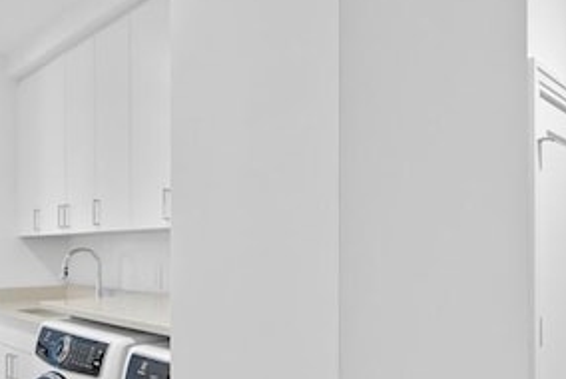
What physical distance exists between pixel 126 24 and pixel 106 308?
4.67 ft

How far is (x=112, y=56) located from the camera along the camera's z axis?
301cm

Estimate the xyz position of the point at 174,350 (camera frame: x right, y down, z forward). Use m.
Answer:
(-0.12, 0.18, 0.58)

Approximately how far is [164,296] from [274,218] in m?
2.70

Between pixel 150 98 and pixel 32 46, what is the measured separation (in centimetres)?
135

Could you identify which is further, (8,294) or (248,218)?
(8,294)

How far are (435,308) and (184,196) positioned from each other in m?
0.29

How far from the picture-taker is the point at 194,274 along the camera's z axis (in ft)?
1.76

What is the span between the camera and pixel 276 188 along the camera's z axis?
43 cm

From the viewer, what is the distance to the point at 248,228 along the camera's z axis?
17.8 inches

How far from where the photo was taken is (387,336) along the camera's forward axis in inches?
14.9

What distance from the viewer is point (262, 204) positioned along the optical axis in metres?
0.44

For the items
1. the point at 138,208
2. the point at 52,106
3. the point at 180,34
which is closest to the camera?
the point at 180,34

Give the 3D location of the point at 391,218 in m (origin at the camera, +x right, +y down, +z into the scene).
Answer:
(0.08, 0.02, 0.39)

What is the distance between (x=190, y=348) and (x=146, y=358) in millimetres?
1127

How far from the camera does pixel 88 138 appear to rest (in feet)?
10.4

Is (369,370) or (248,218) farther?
(248,218)

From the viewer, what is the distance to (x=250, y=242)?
0.45 m

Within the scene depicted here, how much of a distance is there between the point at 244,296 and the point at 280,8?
0.23 meters

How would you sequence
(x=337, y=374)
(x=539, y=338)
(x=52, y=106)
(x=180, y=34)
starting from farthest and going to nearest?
(x=52, y=106) → (x=539, y=338) → (x=180, y=34) → (x=337, y=374)

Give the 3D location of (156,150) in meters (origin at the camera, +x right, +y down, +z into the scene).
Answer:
(-0.58, -0.16, 2.65)

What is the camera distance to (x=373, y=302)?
0.38m

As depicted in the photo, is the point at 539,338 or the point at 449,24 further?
the point at 539,338
